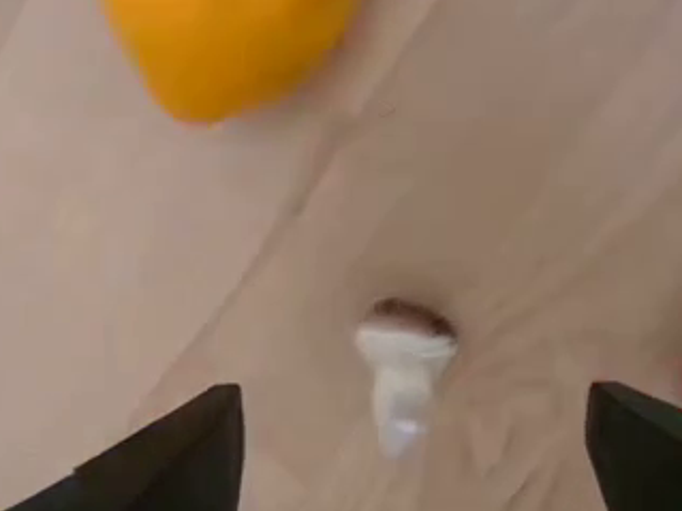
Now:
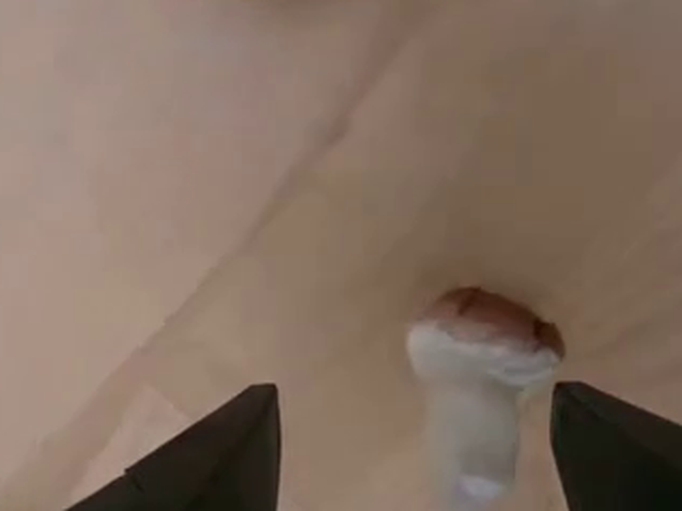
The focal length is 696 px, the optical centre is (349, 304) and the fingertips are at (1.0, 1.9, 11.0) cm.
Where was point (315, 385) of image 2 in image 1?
[296, 377]
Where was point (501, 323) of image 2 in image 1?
[408, 319]
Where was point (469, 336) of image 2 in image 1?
[389, 329]
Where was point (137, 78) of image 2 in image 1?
[165, 181]
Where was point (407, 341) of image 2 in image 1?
[356, 338]
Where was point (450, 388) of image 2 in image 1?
[383, 365]
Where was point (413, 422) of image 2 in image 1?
[365, 397]
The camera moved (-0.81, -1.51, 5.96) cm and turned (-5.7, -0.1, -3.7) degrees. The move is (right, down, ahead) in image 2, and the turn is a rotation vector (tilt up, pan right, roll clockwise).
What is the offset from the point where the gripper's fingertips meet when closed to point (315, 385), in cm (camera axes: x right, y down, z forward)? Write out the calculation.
Match in image 1: (296, 377)
Lens distortion: small
Corrected for the turn = (296, 377) rotated by (5.7, 0.1, 3.7) degrees = (295, 304)
Disparity in y = 304 - 385 = -81 px
Pixels from centre = 304 - 304 = 0 px
Depth = (focal length * move down - pixels from centre * move ahead) / disparity = (696 * (-1.51) - 0 * 5.96) / (-81) = (-1050.96 - 0) / (-81) = -1050.96 / (-81) = 13.0 cm
Right of the camera = (x - centre x) * depth / focal length = (315 - 349) * 13.0 / 696 = -0.6 cm
Down from the camera = (y - centre y) * depth / focal length = (385 - 304) * 13.0 / 696 = 1.5 cm
Offset = (right, down, depth) - fingertips = (-0.6, 1.5, 13.0) - (1.0, 1.9, 11.0) = (-1.6, -0.4, 2.0) cm
Between the fingers? no
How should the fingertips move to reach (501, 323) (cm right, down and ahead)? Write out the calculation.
Match in image 1: (408, 319)
Lens distortion: small
Corrected for the turn = (408, 319) rotated by (5.7, 0.1, 3.7) degrees = (411, 254)
Disparity in x = 411 - 501 = -90 px
Pixels from centre = 411 - 349 = 62 px
Depth = (focal length * move right - pixels from centre * move ahead) / disparity = (696 * (-0.81) - 62 * 5.96) / (-90) = (-563.76 - 369.52) / (-90) = -933.28 / (-90) = 10.4 cm
Right of the camera = (x - centre x) * depth / focal length = (501 - 349) * 10.4 / 696 = 2.3 cm
Down from the camera = (y - centre y) * depth / focal length = (323 - 304) * 10.4 / 696 = 0.3 cm
Offset = (right, down, depth) - fingertips = (2.3, 0.3, 10.4) - (1.0, 1.9, 11.0) = (1.3, -1.6, -0.6) cm
Between the fingers? maybe
